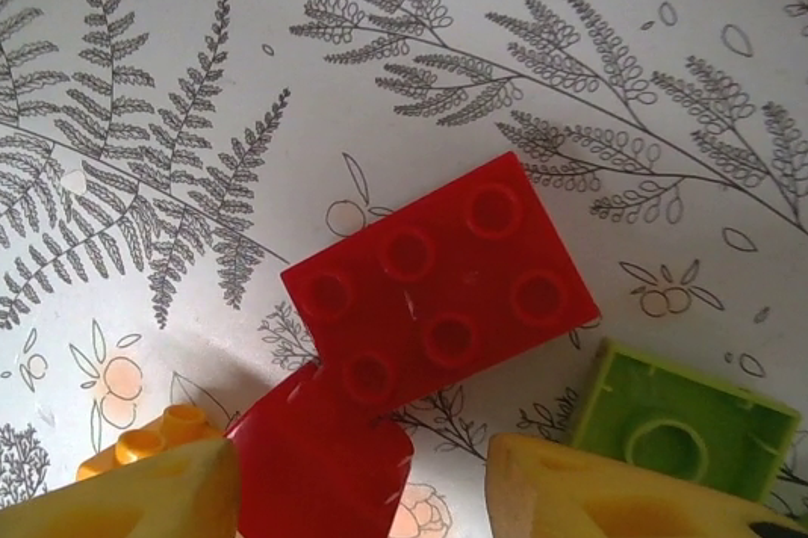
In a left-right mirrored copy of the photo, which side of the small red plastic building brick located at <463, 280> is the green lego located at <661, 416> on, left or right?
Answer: Left
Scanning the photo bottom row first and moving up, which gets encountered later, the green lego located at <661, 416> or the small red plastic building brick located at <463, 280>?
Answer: The small red plastic building brick
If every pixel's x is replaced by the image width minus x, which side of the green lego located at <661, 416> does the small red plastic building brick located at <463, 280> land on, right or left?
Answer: Right
